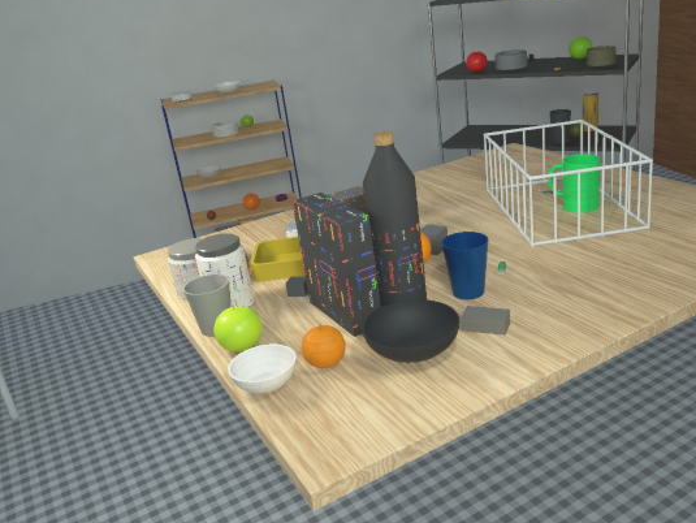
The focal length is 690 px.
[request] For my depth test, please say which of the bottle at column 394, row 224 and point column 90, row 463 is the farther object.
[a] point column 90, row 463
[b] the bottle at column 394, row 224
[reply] a
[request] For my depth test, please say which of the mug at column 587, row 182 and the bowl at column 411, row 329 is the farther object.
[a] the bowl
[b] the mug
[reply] b
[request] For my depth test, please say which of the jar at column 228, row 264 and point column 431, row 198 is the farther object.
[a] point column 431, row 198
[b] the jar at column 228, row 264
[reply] a
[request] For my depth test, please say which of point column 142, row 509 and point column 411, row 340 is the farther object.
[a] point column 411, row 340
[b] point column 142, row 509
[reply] b
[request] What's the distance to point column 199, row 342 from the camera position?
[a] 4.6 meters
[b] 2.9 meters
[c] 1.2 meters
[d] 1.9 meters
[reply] c
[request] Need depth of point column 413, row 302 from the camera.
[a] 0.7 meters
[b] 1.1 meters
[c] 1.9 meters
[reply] b
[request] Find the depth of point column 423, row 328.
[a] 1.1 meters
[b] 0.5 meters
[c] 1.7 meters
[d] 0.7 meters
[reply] a
